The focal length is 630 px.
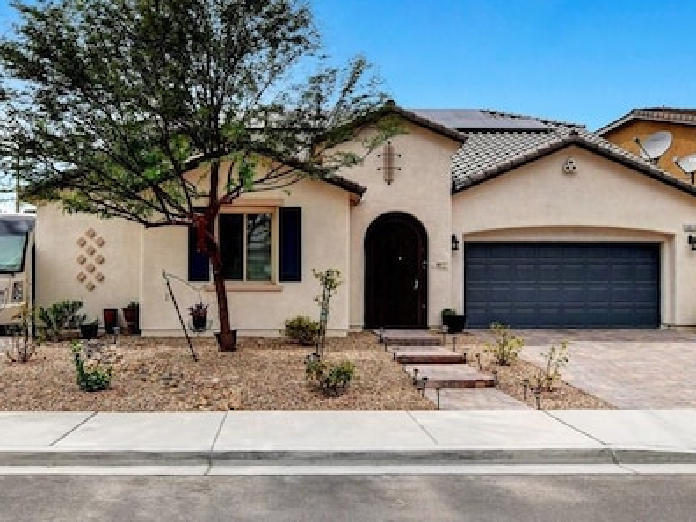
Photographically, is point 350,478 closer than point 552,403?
Yes

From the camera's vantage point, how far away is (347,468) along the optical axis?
6.10 meters

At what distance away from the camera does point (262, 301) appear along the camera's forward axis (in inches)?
549

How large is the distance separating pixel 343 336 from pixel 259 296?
2087 millimetres

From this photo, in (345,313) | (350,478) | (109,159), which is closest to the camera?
(350,478)

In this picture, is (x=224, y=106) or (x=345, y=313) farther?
(x=345, y=313)

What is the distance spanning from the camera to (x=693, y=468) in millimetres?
6450

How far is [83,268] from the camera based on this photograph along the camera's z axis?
15.2 meters

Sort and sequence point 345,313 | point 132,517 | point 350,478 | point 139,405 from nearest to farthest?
point 132,517 < point 350,478 < point 139,405 < point 345,313

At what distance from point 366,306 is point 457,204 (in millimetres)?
3469

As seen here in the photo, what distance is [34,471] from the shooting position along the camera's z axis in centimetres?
572

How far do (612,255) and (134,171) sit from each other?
40.9 feet

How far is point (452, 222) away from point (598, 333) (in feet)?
14.6

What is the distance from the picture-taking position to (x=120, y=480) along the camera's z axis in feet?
18.2

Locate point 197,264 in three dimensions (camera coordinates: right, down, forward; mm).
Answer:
(-3338, 76, 13727)

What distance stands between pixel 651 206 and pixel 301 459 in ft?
45.3

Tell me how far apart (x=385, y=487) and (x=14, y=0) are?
354 inches

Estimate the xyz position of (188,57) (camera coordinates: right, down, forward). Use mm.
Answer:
(-2524, -3228, 9753)

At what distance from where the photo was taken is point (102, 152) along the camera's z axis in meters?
10.1

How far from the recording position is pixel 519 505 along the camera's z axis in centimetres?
524

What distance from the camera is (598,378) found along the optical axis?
10566mm

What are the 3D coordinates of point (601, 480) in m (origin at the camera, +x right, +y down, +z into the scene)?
(2.29, 1.99, 5.96)
